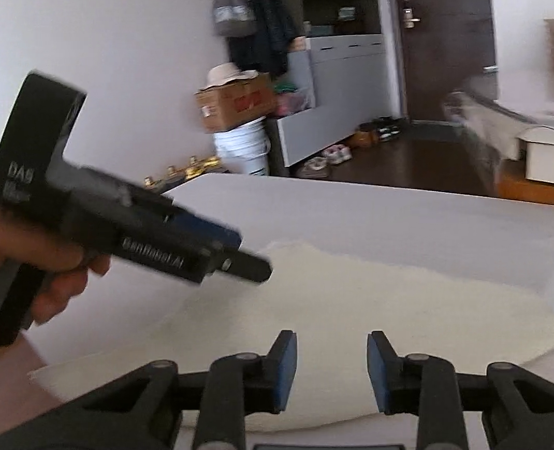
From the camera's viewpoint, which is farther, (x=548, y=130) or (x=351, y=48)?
(x=351, y=48)

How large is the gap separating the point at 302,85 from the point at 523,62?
1.40m

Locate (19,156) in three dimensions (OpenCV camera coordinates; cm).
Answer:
(-11.8, -3.3, 14.5)

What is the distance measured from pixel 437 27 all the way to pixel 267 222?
329.5cm

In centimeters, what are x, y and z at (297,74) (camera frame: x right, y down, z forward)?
(11.3, -98.5, 238.6)

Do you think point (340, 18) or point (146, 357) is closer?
point (146, 357)

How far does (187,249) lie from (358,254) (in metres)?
0.17

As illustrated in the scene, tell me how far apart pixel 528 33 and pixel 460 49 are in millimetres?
1695

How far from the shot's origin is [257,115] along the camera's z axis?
2.16 metres

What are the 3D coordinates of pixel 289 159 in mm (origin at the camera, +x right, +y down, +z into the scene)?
(71, -407, 2360)

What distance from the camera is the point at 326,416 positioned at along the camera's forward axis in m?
0.18

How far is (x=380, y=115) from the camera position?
3.17 metres

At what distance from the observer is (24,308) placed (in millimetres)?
178

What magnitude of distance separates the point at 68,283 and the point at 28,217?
47 mm

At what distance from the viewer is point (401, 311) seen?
0.769ft

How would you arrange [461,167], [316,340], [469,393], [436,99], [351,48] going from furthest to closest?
1. [436,99]
2. [351,48]
3. [461,167]
4. [316,340]
5. [469,393]

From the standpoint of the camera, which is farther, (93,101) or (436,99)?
(436,99)

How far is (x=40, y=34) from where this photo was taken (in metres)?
1.39

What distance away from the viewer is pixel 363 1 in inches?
115.61

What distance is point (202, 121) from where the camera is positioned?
7.090 feet

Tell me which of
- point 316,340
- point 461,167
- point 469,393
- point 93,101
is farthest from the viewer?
point 461,167

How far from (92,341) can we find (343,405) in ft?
0.68

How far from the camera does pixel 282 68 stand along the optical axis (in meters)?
2.36
